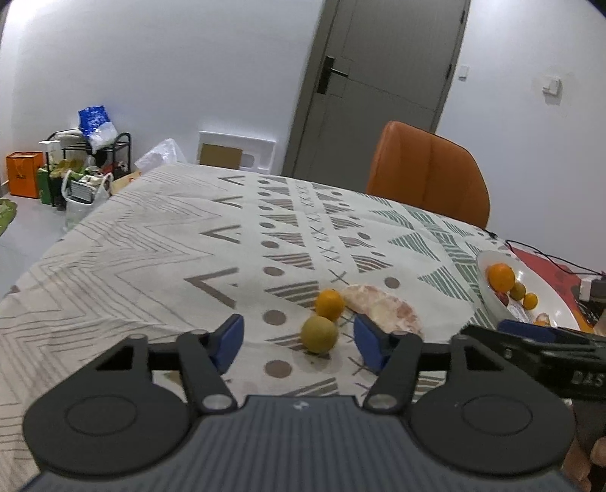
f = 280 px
Point [228, 201] lies at roughly 14.2 in from the camera.
A straight line from point [181, 47] to point [406, 267] would be 66.3 in long.
The depth gap between point [406, 267] and the farther point [324, 155] is 51.8 in.
The distance of point [235, 18] from point [228, 201] is about 58.3 in.
Point [235, 18] lies at roughly 44.5 in from the camera.
Given point [138, 114] and point [181, 47], the farther one from the lens is point [138, 114].
